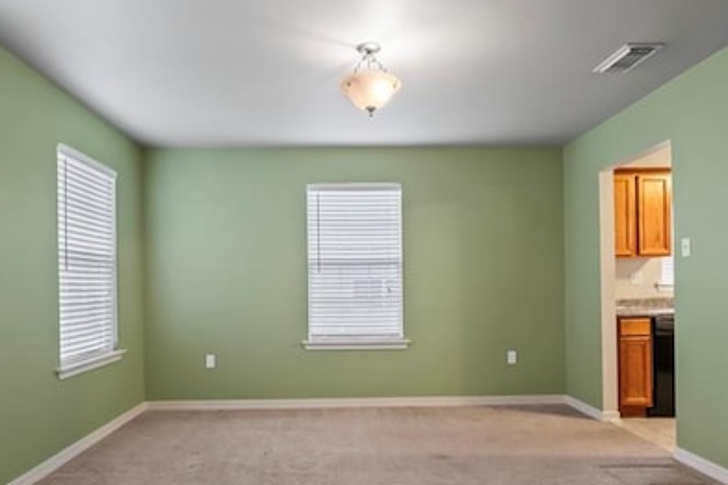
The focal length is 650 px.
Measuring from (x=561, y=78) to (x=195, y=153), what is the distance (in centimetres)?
340

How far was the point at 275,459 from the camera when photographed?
420 cm

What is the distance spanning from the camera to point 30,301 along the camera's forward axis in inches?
151

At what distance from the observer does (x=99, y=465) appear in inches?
161

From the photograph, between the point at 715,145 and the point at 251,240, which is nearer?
the point at 715,145

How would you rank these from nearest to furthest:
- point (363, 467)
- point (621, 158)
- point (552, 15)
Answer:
point (552, 15)
point (363, 467)
point (621, 158)

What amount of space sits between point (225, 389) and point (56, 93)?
9.86 feet

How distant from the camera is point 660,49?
380 cm

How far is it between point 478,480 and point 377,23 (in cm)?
259

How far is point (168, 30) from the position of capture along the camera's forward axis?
3.41 m

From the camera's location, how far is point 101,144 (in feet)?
16.7

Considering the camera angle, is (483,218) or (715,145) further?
(483,218)

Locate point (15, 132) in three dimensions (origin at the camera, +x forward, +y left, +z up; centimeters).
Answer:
(375, 201, 62)

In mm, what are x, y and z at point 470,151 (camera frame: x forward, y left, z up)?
(6328, -1024, 861)

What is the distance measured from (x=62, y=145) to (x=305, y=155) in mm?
2390

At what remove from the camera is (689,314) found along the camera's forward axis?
13.5 feet

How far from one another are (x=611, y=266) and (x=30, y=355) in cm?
443

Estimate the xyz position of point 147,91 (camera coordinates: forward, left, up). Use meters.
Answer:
(4.45, 1.47, 1.01)

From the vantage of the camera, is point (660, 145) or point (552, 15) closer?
point (552, 15)

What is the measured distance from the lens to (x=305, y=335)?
6109 mm

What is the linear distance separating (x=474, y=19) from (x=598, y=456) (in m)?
2.88

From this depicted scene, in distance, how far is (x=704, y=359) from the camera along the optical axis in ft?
13.0

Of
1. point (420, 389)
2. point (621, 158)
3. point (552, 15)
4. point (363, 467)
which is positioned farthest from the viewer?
point (420, 389)
